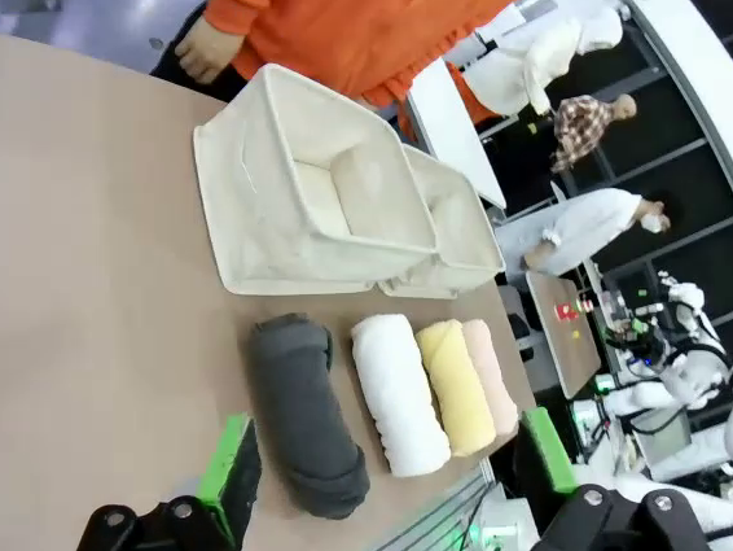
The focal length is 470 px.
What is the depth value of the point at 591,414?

189 centimetres

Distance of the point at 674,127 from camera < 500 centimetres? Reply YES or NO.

YES

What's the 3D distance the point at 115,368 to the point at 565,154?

338 centimetres

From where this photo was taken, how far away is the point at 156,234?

44 centimetres

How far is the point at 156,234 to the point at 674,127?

446 centimetres

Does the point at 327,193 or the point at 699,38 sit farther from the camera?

the point at 699,38

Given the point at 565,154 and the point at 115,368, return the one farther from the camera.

the point at 565,154

